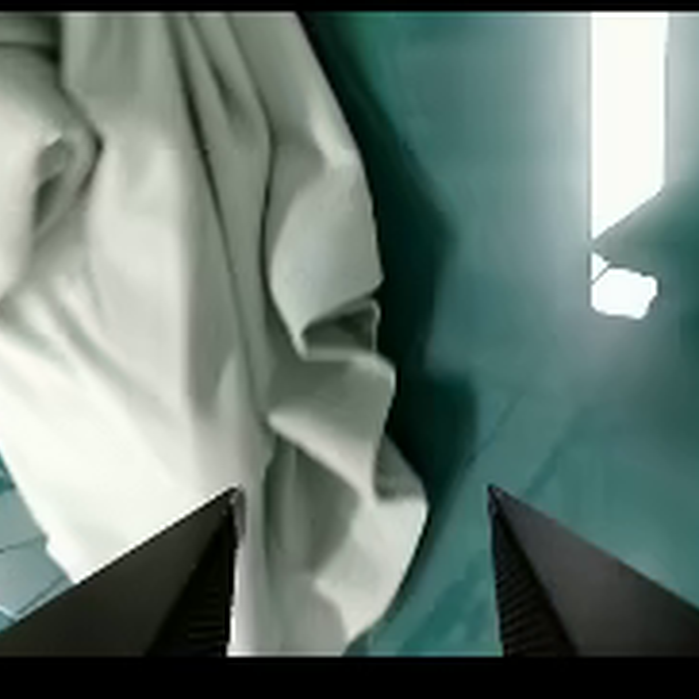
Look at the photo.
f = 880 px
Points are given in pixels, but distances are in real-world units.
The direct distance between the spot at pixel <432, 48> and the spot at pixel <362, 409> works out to 8.8 cm.
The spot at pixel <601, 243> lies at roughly 19.9 cm from the camera.
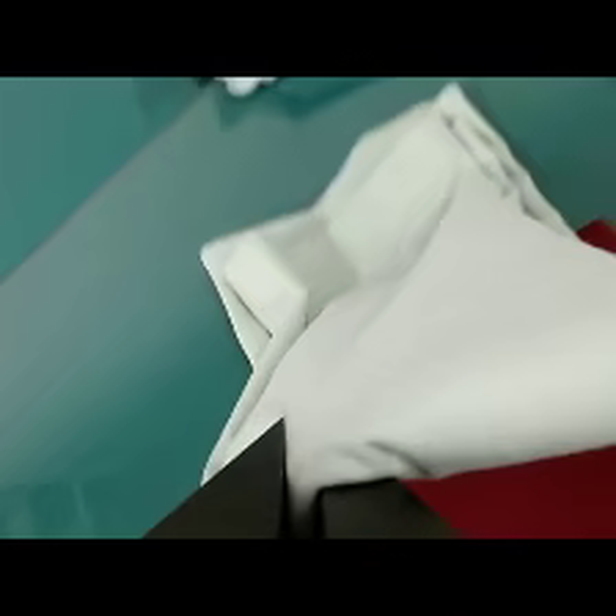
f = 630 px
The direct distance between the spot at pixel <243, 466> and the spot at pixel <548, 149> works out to 34.7 cm.
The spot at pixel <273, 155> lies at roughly 47.5 cm from the camera.
